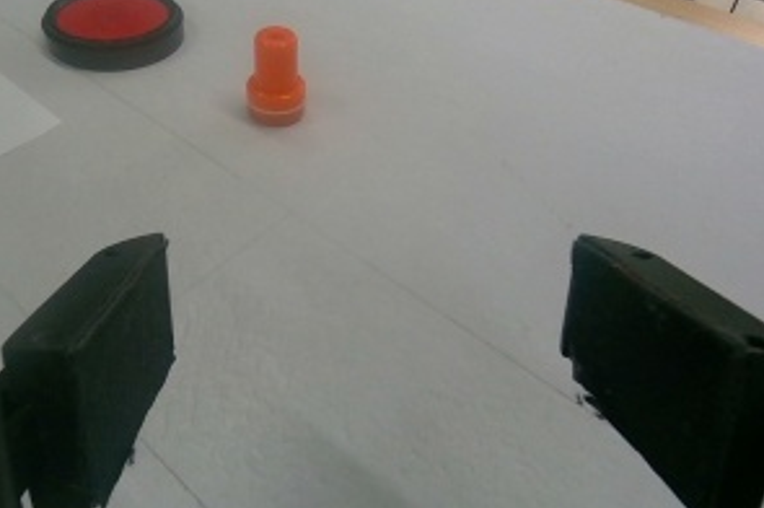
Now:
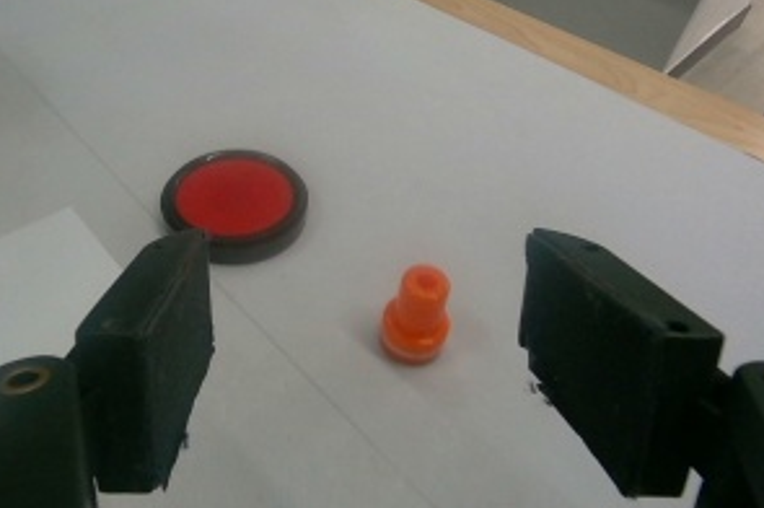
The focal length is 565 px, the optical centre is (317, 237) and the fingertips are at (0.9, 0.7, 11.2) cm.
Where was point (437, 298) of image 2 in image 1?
[287, 46]
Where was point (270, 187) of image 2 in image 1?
[148, 9]
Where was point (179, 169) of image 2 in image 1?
out of view
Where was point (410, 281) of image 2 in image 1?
[262, 37]
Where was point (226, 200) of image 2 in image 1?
[105, 18]
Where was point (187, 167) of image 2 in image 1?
out of view
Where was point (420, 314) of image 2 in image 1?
[274, 66]
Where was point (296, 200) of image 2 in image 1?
[172, 16]
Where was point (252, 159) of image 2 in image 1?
out of view
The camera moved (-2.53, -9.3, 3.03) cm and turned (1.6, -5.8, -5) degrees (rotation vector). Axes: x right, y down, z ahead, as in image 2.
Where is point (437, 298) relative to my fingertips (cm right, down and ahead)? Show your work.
In image 1: (287, 46)
Lens distortion: small
Without the rotation = (287, 46) rotated by (-1.6, 5.8, 5) degrees = (360, 64)
Disparity in y = 64 − 298 = -234 px
Pixels from centre = 64 − 237 = -173 px
Depth = (focal length × move down − pixels from centre × move ahead) / disparity = (565 × (-9.3) − (-173) × 3.03) / (-234) = (-5254.5 − (-524.19)) / (-234) = -4730.31 / (-234) = 20.2 cm
Right of the camera = (x − centre x) × depth / focal length = (437 − 317) × 20.2 / 565 = 4.3 cm
Down from the camera = (y − centre y) × depth / focal length = (298 − 237) × 20.2 / 565 = 2.2 cm
Offset = (right, down, depth) − fingertips = (4.3, 2.2, 20.2) − (0.9, 0.7, 11.2) = (3.4, 1.5, 9.0) cm
Would the fingertips close on that exact spot? no
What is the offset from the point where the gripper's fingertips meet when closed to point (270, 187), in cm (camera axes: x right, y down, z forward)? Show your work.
In image 1: (148, 9)
Lens distortion: small
Without the rotation = (148, 9) rotated by (-1.6, 5.8, 5) degrees = (229, 21)
Disparity in y = 21 − 187 = -166 px
Pixels from centre = 21 − 237 = -216 px
Depth = (focal length × move down − pixels from centre × move ahead) / disparity = (565 × (-9.3) − (-216) × 3.03) / (-166) = (-5254.5 − (-654.48)) / (-166) = -4600.02 / (-166) = 27.7 cm
Right of the camera = (x − centre x) × depth / focal length = (270 − 317) × 27.7 / 565 = -2.3 cm
Down from the camera = (y − centre y) × depth / focal length = (187 − 237) × 27.7 / 565 = -2.5 cm
Offset = (right, down, depth) − fingertips = (-2.3, -2.5, 27.7) − (0.9, 0.7, 11.2) = (-3.2, -3.2, 16.5) cm
Would the fingertips close on that exact spot? no
